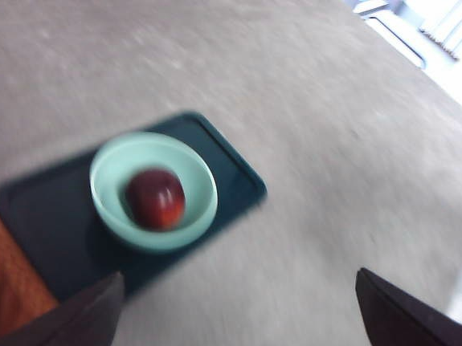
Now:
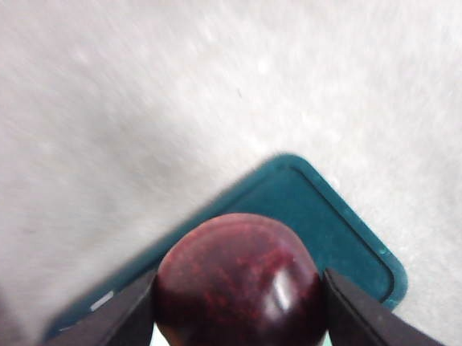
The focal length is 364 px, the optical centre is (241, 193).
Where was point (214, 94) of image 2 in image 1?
[142, 73]
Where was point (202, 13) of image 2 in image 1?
[136, 28]
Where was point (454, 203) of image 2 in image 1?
[296, 156]
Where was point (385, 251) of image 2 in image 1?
[253, 172]
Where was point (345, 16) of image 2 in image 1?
[231, 49]
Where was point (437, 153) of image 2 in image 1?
[286, 129]
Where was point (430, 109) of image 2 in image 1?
[282, 106]
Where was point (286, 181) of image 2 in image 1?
[190, 128]
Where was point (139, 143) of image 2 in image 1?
[86, 90]
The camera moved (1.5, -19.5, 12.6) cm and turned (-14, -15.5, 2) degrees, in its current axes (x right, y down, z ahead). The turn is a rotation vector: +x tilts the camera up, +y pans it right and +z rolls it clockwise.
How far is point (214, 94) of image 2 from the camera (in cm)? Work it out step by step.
Same point in image 1: (142, 73)
Lens distortion: small
With the camera's turn undone = (142, 73) rotated by (14, 15.5, -2) degrees = (232, -27)
Disparity in y = -27 - 94 = -121 px
Pixels from centre = -27 - 193 = -220 px
Depth = (focal length * move down - pixels from centre * move ahead) / disparity = (364 * (-19.5) - (-220) * 12.6) / (-121) = (-7098 - (-2772)) / (-121) = -4326 / (-121) = 35.8 cm
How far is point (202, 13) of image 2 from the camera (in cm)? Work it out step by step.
Same point in image 1: (136, 28)
Lens distortion: small
With the camera's turn undone = (136, 28) rotated by (14, 15.5, -2) degrees = (222, -81)
Disparity in y = -81 - 13 = -94 px
Pixels from centre = -81 - 193 = -274 px
Depth = (focal length * move down - pixels from centre * move ahead) / disparity = (364 * (-19.5) - (-274) * 12.6) / (-94) = (-7098 - (-3452.4)) / (-94) = -3645.6 / (-94) = 38.8 cm
